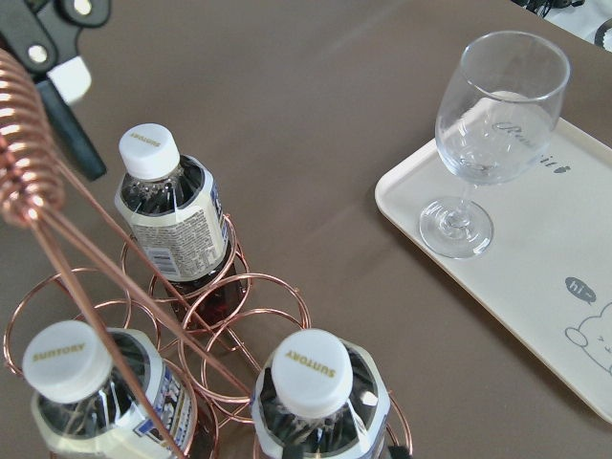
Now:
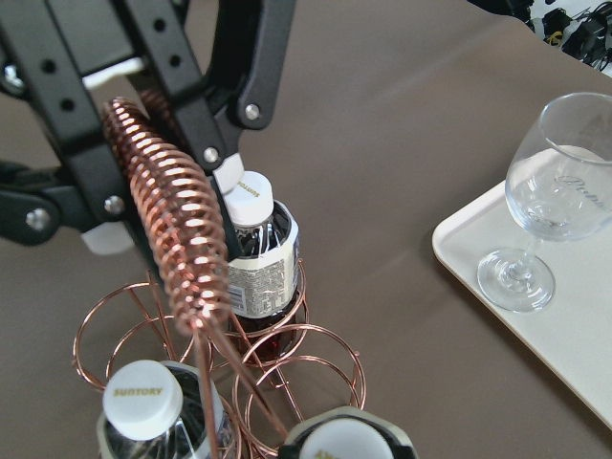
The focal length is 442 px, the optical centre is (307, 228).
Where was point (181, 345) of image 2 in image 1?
[119, 316]
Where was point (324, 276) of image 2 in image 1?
[268, 236]
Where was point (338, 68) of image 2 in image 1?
[278, 20]
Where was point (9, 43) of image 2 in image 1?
out of view
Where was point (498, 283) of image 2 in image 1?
[439, 232]
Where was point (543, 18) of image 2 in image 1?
out of view
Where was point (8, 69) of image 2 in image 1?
out of view
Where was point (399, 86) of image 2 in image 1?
[340, 37]
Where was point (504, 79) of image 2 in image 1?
[445, 28]
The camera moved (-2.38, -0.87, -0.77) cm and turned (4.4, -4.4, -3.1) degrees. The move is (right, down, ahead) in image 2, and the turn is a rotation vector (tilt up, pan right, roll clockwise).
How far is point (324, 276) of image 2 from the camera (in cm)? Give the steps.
In image 1: (268, 236)
Lens distortion: small
With the camera's turn undone = (268, 236) rotated by (-4.4, 4.4, 3.1) degrees = (301, 269)
Disparity in x = 301 - 324 = -23 px
Pixels from centre = 301 - 307 = -6 px
Depth = (focal length * move right - pixels from centre * move ahead) / disparity = (442 * (-2.38) - (-6) * (-0.77)) / (-23) = (-1051.96 - 4.62) / (-23) = -1056.58 / (-23) = 45.9 cm
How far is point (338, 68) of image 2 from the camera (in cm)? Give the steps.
In image 1: (278, 20)
Lens distortion: small
With the camera's turn undone = (278, 20) rotated by (-4.4, 4.4, 3.1) degrees = (322, 60)
Disparity in x = 322 - 338 = -16 px
Pixels from centre = 322 - 307 = 15 px
Depth = (focal length * move right - pixels from centre * move ahead) / disparity = (442 * (-2.38) - 15 * (-0.77)) / (-16) = (-1051.96 - (-11.55)) / (-16) = -1040.41 / (-16) = 65.0 cm
